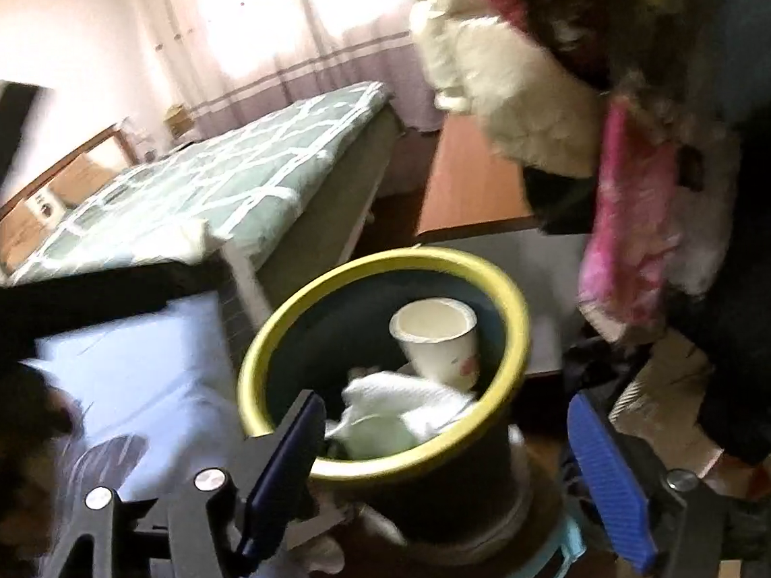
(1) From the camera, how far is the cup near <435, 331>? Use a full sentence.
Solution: In camera coordinates, the cup near <435, 331> has a depth of 36.9 centimetres.
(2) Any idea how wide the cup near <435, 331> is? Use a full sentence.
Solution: The true width of the cup near <435, 331> is 6.6 centimetres.
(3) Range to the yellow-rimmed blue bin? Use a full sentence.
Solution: Along the camera's viewing axis, the yellow-rimmed blue bin is 40.1 centimetres out.
